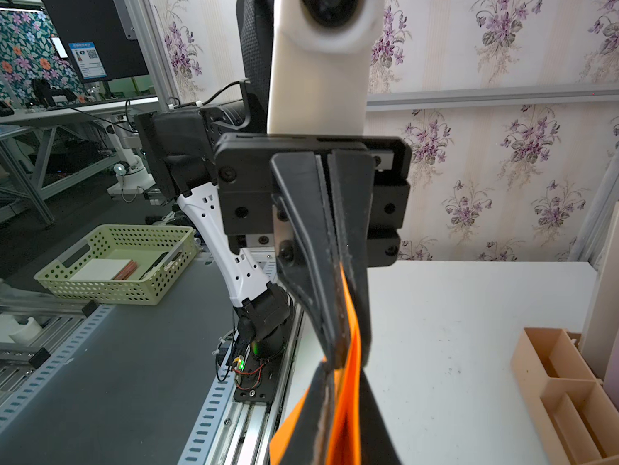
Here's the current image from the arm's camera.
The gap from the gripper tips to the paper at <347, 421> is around 28 mm.
